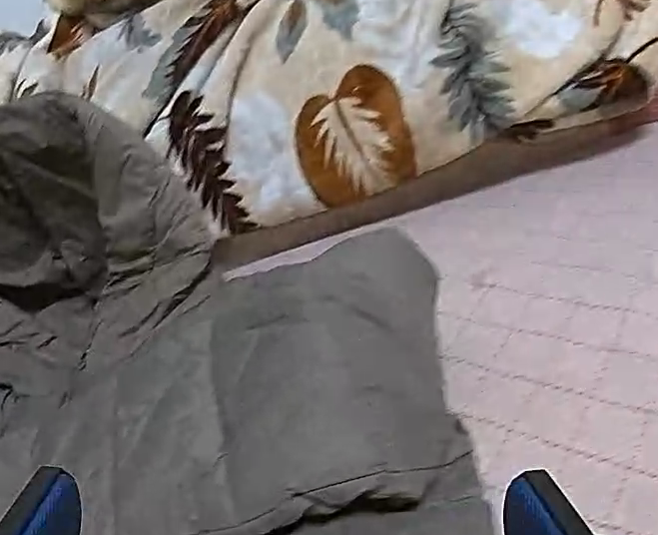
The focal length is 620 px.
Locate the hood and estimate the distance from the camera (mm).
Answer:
[42,207], 494 mm

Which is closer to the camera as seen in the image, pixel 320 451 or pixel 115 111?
pixel 320 451

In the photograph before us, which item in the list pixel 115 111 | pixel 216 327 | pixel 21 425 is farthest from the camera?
pixel 115 111

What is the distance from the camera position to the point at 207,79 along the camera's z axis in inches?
21.98

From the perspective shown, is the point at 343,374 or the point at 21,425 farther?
the point at 21,425

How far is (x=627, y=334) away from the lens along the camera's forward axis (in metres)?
0.322

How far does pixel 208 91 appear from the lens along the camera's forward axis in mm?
557

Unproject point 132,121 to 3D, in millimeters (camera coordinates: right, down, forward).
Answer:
(-189, -144, 561)

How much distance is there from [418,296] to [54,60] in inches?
20.84

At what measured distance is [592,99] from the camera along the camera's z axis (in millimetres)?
473

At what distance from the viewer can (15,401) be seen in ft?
1.467

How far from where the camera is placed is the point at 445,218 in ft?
1.715

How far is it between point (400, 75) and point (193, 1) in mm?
253

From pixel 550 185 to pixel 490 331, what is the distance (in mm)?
198

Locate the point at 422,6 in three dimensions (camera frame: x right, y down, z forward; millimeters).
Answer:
(86, -233, 508)

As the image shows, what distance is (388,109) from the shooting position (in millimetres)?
513

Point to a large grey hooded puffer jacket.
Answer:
(262, 516)

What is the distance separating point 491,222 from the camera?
1.607ft

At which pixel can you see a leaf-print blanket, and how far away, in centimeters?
[381, 37], 51.7 centimeters

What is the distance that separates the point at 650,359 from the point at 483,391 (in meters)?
0.097
